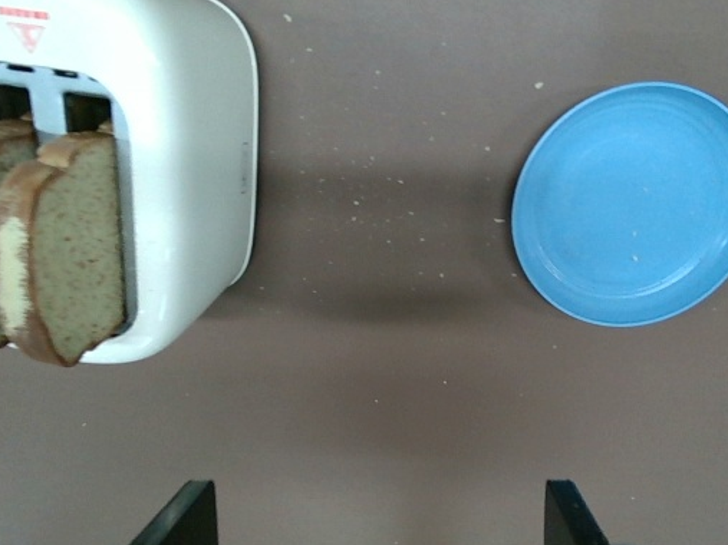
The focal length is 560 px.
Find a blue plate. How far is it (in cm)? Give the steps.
Location: (638, 200)
Edges: (637, 83), (637, 324)
Apparent span = 324 - 83 = 241 px
Physical span ~ 19.9 cm
Distance = focal length * physical span / apparent span = 560 * 19.9 / 241 = 46.2 cm
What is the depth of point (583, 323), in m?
0.50
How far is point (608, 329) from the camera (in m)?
0.50
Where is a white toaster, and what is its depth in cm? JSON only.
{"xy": [84, 45], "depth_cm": 27.0}
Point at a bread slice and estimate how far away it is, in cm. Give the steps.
Location: (55, 225)
Edges: (48, 144), (62, 364)
Apparent span = sqrt((62 - 48)**2 + (364 - 144)**2) = 220 px
Physical span ~ 10.5 cm
Distance = focal length * physical span / apparent span = 560 * 10.5 / 220 = 26.7 cm
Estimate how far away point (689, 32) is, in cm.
41.3
